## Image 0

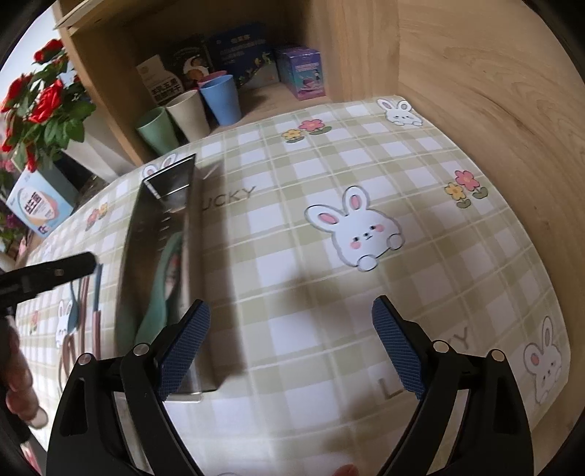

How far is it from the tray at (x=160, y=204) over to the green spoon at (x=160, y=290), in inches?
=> roughly 6.1 inches
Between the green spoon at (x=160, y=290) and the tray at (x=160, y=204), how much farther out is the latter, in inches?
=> roughly 3.8 inches
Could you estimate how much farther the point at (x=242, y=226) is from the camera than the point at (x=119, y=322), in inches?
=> roughly 3.1 inches
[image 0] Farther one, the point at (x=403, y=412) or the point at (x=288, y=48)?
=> the point at (x=288, y=48)
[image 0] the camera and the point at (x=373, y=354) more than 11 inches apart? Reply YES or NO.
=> NO
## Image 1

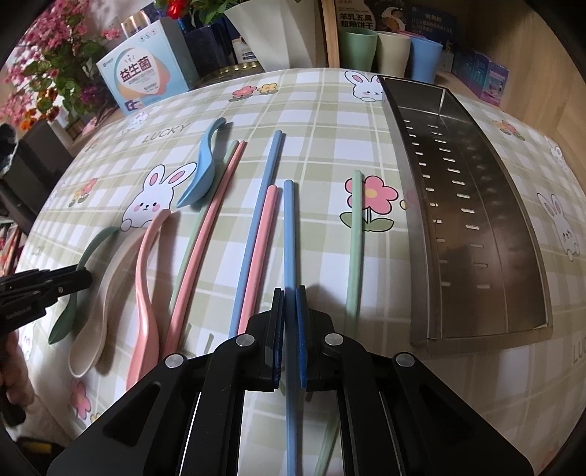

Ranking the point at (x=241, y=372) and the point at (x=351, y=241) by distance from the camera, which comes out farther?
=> the point at (x=351, y=241)
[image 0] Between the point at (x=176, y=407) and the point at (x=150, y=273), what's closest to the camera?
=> the point at (x=176, y=407)
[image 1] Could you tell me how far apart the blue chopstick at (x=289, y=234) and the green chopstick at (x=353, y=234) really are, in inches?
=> roughly 1.7 inches
